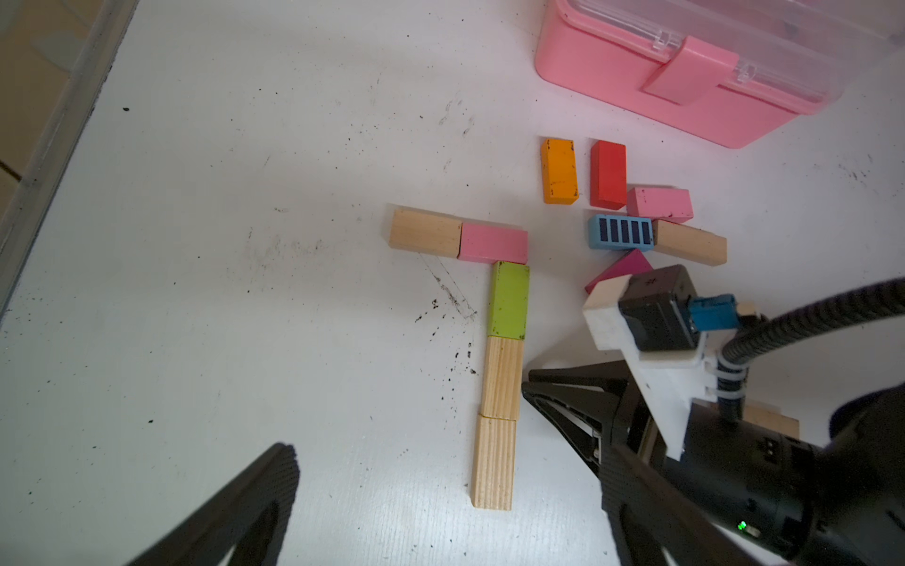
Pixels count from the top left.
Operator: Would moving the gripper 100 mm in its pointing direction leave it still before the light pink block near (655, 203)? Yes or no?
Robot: yes
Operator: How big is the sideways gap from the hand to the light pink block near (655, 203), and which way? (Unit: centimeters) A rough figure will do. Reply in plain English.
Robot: Compared with the fingertips, the light pink block near (655, 203) sits off to the side by 20 cm right.
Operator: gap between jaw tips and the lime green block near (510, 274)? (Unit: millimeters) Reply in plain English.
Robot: The separation between the fingertips and the lime green block near (510, 274) measures 189 mm.
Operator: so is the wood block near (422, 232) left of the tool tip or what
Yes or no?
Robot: yes
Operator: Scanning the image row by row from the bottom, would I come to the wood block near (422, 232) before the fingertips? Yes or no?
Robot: No.
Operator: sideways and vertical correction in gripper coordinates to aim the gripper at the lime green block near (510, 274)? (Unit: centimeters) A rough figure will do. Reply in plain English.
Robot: To line the gripper up with the lime green block near (510, 274) in its own frame, it should move 5 cm right and 3 cm down.
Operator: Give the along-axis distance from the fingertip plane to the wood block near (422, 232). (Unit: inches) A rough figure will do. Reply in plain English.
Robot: The approach-axis offset between the TCP and the wood block near (422, 232) is 8 in.
